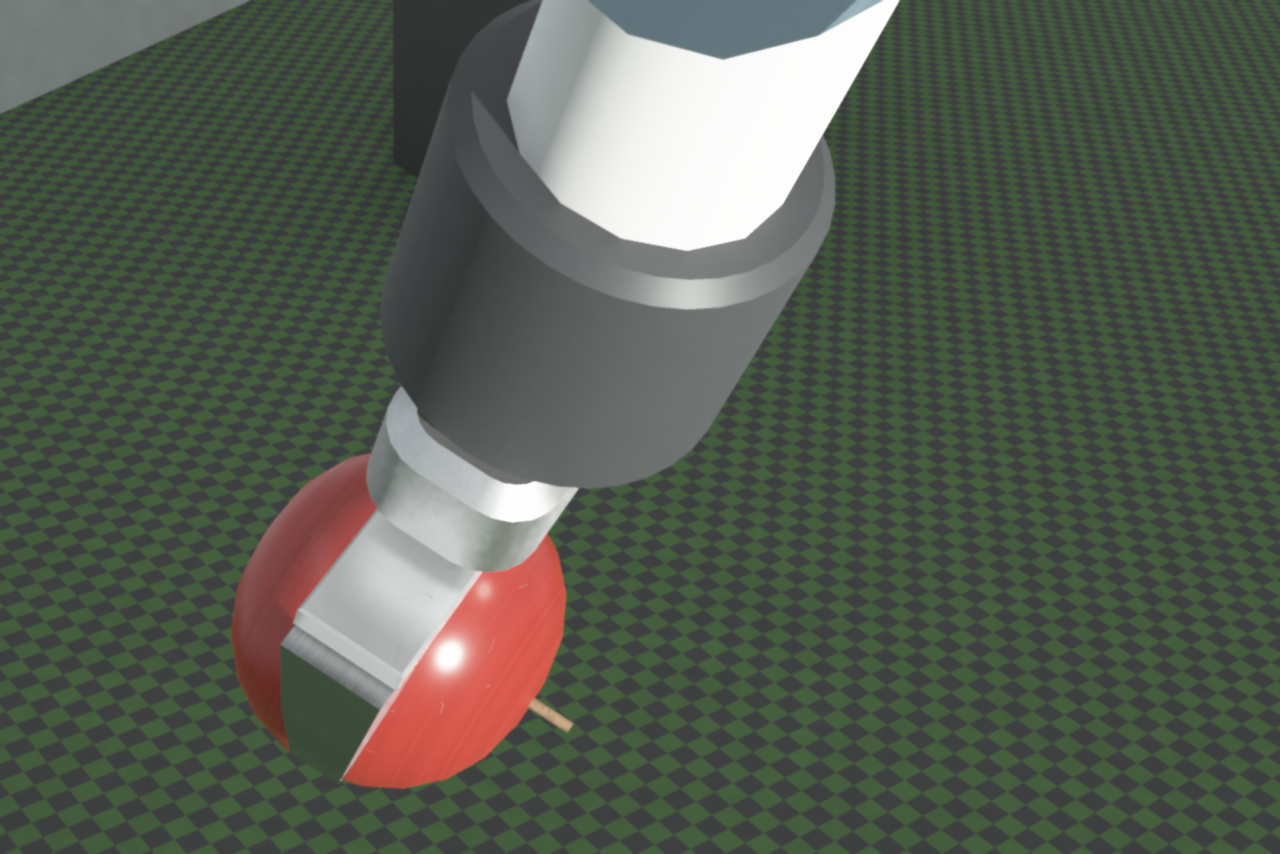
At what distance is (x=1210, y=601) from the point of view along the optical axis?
2419 millimetres

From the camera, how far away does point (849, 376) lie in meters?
2.87

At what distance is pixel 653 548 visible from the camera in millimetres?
2448

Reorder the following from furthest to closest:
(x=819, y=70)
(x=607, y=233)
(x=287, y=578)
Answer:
(x=287, y=578), (x=607, y=233), (x=819, y=70)

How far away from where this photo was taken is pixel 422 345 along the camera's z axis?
312mm

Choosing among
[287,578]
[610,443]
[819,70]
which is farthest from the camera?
[287,578]

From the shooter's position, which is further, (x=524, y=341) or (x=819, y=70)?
(x=524, y=341)

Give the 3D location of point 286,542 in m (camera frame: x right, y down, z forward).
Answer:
(-0.073, 0.024, 0.406)

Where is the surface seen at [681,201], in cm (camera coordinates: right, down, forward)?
(0.6, -3.2, 27.5)

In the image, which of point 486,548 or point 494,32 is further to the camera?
point 486,548

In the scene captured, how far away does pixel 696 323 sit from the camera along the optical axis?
286 millimetres

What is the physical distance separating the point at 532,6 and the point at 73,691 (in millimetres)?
1963

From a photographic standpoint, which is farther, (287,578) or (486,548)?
(287,578)

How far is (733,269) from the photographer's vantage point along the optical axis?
28.5 centimetres

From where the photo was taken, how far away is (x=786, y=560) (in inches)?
96.15

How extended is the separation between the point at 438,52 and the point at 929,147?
0.98m

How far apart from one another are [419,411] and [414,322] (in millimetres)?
19

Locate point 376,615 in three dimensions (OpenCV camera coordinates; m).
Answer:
(-0.045, 0.032, 0.333)

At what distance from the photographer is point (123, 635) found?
7.313 feet

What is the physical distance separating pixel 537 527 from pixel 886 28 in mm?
4088

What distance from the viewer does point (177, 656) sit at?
220.1 cm

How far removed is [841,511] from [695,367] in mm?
2268

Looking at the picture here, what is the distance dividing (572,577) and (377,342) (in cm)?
65.8
